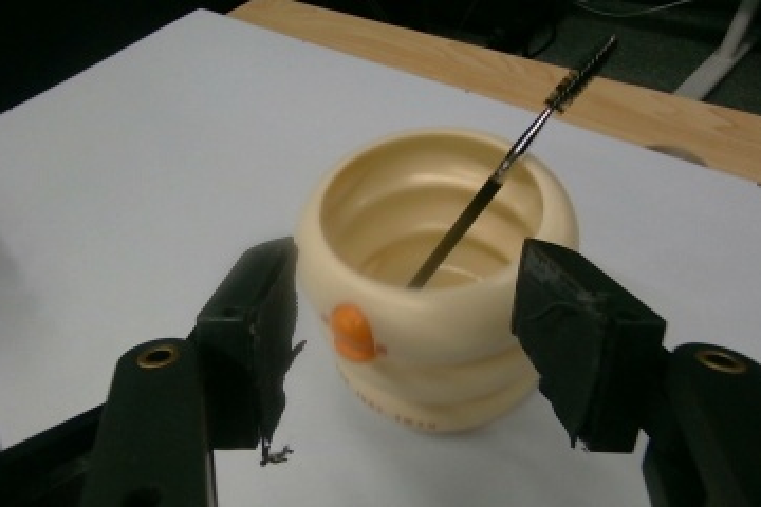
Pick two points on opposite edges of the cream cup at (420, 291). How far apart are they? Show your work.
Real span ≈ 12.1 cm
Edges: (383, 411), (470, 131)
Span in the image = sqrt((470 - 383)^2 + (411 - 131)^2) = 293 px
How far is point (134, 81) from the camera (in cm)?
47.8
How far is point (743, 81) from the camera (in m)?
1.23
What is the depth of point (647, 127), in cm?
33.9
